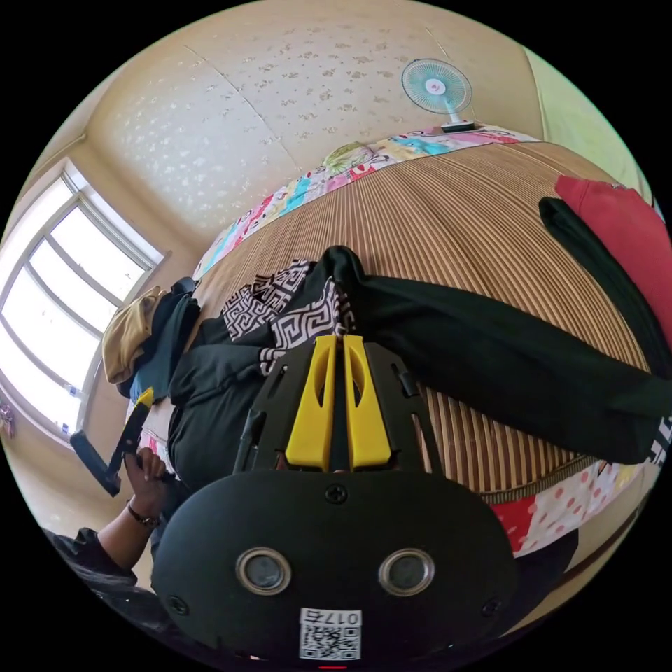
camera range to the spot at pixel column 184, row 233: 141.5 centimeters.
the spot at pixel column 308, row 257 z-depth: 40.8 centimeters.
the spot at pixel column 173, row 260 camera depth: 139.6 centimeters.
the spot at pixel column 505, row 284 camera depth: 16.8 centimeters.
